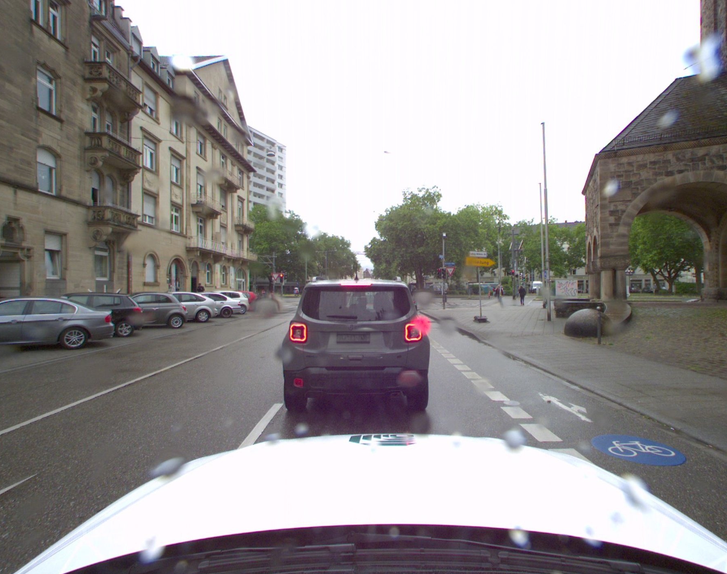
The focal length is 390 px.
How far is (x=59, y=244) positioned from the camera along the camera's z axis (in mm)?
18805

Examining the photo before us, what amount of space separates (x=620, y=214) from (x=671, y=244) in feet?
172

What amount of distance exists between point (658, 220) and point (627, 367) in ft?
211

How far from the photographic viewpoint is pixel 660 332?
34.0 feet

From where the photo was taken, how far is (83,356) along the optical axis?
34.3 ft

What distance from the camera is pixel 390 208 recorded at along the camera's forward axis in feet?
253

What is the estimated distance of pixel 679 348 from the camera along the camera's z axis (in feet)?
27.7

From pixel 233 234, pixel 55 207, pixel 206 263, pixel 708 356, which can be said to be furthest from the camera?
pixel 233 234

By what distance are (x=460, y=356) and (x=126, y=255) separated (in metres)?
22.0

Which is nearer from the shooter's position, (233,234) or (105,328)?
(105,328)

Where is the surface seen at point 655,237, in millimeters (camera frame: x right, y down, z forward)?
(43528, -7254, 57243)

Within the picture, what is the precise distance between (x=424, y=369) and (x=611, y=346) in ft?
23.6

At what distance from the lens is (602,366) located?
23.7 feet

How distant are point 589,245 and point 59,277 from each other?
26.4 m

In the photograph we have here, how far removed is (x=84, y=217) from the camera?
20.2m

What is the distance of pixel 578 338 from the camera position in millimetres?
10692

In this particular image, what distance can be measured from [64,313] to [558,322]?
52.5 ft

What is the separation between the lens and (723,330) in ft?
32.8

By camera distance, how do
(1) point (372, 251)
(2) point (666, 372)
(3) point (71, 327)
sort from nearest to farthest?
(2) point (666, 372)
(3) point (71, 327)
(1) point (372, 251)

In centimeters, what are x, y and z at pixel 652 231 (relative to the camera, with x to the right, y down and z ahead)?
(4177, -788, 5558)

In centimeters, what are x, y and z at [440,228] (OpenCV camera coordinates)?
(1471, -1100, 7426)

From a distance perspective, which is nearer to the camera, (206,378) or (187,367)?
(206,378)

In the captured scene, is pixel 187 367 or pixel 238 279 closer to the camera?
pixel 187 367
